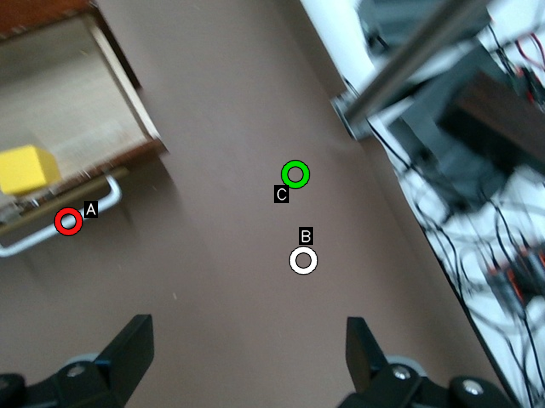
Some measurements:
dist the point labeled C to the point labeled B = 15.9 centimeters.
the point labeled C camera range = 61.4 centimeters.
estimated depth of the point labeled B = 59.9 centimeters.
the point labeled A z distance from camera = 42.4 centimeters.
